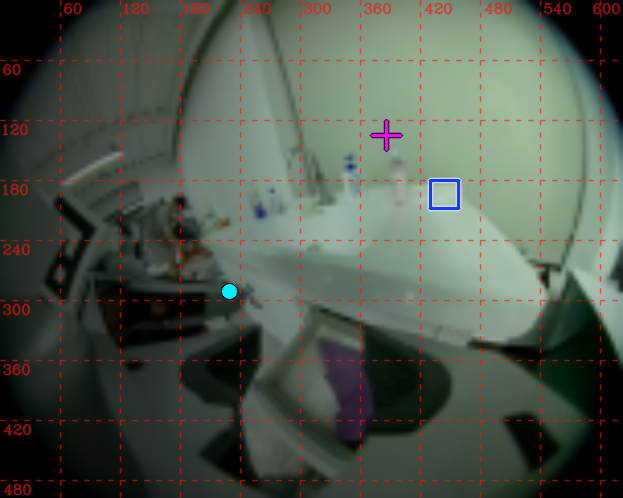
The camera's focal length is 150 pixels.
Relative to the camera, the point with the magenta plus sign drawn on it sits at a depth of 0.530 m.
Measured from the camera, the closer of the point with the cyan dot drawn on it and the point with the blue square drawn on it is the point with the cyan dot drawn on it.
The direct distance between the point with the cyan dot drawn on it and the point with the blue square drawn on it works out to 0.601 m.
